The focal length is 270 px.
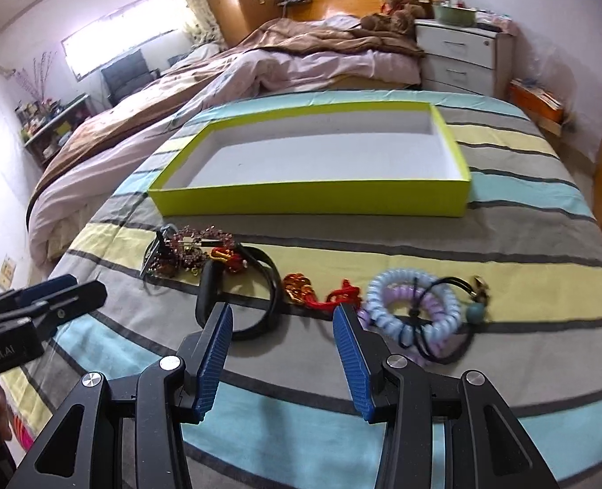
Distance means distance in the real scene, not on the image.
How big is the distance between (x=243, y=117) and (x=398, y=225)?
241mm

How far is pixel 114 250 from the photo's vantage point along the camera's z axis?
235mm

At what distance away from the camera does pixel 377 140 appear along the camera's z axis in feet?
0.873

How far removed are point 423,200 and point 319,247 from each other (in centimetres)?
8.2

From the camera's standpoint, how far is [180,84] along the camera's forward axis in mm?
1113

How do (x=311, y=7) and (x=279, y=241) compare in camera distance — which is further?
(x=311, y=7)

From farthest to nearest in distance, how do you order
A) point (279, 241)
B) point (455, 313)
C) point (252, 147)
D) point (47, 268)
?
point (47, 268), point (252, 147), point (279, 241), point (455, 313)

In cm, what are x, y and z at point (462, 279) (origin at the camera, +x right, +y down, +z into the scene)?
(10.3, 2.2, 15.0)

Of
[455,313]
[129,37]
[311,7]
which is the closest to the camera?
[455,313]

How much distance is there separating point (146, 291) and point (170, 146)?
28.4 centimetres

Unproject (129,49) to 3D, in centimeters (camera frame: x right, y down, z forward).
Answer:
(-166.8, -196.4, 179.4)

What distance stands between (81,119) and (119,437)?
2851 mm

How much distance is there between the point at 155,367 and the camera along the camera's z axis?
7.0 centimetres

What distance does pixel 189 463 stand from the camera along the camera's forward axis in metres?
0.103

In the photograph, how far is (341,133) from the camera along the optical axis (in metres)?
0.288

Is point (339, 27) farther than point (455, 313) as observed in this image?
Yes

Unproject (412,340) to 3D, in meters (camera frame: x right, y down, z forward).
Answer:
(0.055, 0.046, 0.119)

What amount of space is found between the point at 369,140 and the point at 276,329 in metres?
0.213

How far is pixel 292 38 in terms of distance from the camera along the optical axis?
1.072 meters

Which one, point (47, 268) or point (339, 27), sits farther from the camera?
point (339, 27)

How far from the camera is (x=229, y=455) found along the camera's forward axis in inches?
4.17

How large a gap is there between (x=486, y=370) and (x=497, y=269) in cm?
6.9

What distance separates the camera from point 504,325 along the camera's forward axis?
123 mm
